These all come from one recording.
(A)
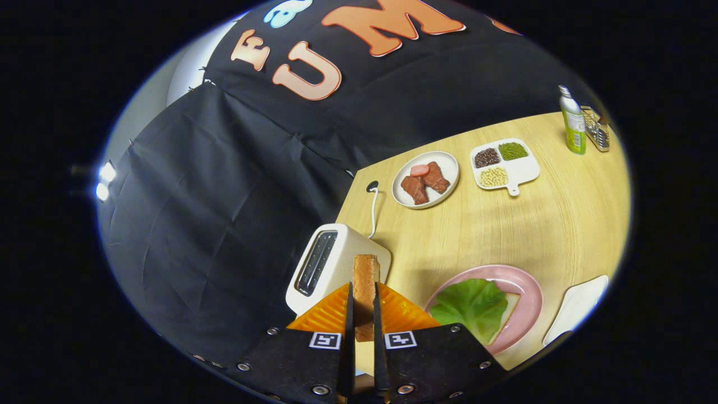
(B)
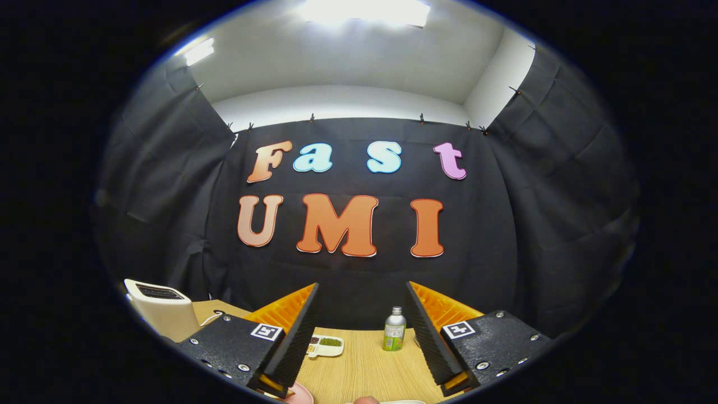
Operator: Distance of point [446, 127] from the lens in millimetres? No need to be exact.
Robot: About 1163 millimetres from the camera.
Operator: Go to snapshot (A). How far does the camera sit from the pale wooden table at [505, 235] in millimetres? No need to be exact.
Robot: Looks like 253 millimetres.
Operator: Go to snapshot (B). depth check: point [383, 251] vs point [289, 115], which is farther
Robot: Point [289, 115], I'd say.
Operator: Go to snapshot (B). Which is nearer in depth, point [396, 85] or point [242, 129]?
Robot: Point [242, 129], by the look of it.
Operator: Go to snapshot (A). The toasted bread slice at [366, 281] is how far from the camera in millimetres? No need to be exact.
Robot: Close to 123 millimetres.
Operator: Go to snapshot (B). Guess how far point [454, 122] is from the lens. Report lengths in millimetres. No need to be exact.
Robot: About 1478 millimetres from the camera.
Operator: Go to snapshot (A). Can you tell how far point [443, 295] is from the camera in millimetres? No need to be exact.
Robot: 257 millimetres or so.
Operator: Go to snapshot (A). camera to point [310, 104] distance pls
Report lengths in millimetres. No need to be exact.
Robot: It's roughly 698 millimetres from the lens.
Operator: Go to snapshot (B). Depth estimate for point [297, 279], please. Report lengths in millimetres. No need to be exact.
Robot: Maybe 749 millimetres.
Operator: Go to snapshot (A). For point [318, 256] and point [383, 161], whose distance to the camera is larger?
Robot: The farther one is point [383, 161].
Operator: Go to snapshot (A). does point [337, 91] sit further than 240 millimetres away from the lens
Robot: yes
